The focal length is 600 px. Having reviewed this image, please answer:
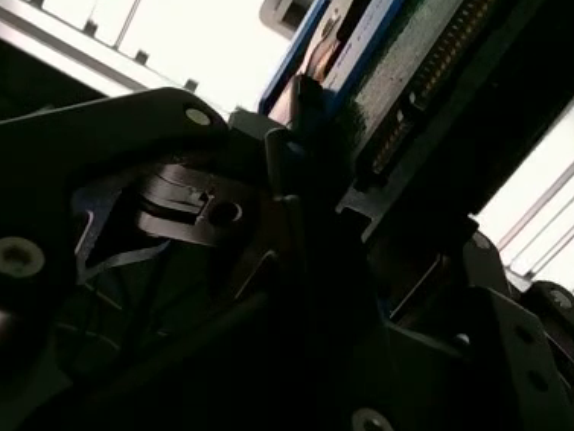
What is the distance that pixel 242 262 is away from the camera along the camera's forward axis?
0.107m

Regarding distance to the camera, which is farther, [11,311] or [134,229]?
[134,229]

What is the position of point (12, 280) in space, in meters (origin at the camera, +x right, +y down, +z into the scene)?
(-0.031, 0.007, 0.069)

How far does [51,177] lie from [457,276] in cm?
7.6

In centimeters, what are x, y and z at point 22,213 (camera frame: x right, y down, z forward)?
(-3.3, 0.0, 7.7)

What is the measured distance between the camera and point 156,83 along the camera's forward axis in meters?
0.437

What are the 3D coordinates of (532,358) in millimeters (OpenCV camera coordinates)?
(37, 22, 91)

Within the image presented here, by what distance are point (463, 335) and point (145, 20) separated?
37.1cm

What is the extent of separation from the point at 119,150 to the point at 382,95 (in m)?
0.055

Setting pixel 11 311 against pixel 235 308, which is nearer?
pixel 11 311

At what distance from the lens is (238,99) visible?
1.450 feet

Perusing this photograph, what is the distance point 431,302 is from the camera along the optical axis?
120mm

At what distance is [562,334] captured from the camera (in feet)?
0.388

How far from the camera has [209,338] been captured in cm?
7.9

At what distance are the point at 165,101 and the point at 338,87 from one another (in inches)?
1.94

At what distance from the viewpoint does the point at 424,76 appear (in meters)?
0.111

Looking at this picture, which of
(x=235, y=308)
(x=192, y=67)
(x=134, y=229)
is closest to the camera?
(x=235, y=308)

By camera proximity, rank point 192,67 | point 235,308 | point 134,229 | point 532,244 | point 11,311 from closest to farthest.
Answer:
point 11,311 → point 235,308 → point 134,229 → point 192,67 → point 532,244

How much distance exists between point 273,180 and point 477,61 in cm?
4.2

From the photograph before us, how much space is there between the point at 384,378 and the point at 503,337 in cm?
2.7

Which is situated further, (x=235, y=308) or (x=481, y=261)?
(x=481, y=261)

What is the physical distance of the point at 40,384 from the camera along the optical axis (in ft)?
0.232

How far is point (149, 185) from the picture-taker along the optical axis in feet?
0.350
